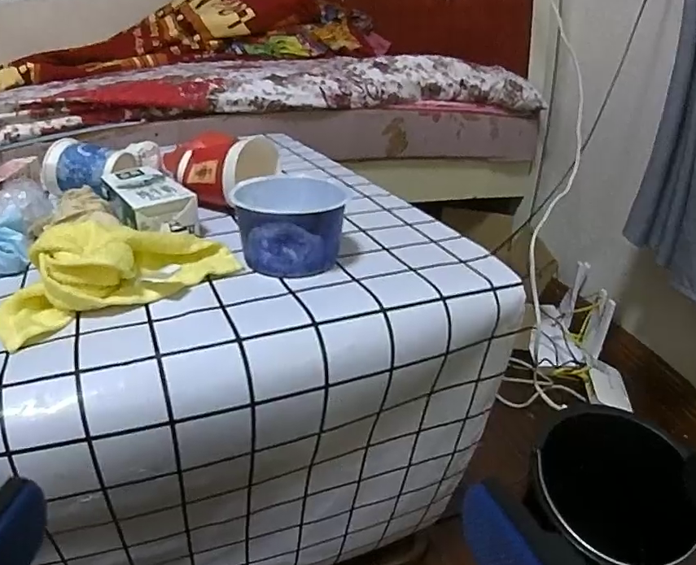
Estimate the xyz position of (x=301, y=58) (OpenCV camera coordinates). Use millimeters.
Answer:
(-119, -717, 1475)

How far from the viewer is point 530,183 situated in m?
1.204

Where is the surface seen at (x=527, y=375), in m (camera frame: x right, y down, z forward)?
(0.379, 0.180, 0.979)

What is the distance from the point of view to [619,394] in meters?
0.903

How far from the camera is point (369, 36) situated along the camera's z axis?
1.602 meters

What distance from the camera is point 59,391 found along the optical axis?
223mm

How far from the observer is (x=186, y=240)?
0.341m

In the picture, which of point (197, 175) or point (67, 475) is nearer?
point (67, 475)

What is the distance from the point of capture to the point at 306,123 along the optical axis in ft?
2.772

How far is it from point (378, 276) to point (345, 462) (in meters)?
0.134

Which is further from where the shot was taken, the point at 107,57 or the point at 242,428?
the point at 107,57

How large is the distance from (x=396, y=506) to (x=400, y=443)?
0.294ft

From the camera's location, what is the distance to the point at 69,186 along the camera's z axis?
1.484 ft

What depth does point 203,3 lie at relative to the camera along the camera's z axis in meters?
1.568

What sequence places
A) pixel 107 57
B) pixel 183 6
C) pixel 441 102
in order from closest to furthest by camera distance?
1. pixel 441 102
2. pixel 107 57
3. pixel 183 6

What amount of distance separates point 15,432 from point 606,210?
1180 mm

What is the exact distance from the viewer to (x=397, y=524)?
0.434 meters

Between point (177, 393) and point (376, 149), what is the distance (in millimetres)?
777

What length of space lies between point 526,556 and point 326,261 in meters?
0.275

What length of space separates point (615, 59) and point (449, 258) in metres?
0.914

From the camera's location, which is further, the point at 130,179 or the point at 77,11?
the point at 77,11

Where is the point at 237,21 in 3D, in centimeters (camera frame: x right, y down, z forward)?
(-31.4, -85.2, 142.8)

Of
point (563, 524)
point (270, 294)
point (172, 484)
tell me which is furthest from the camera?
point (563, 524)
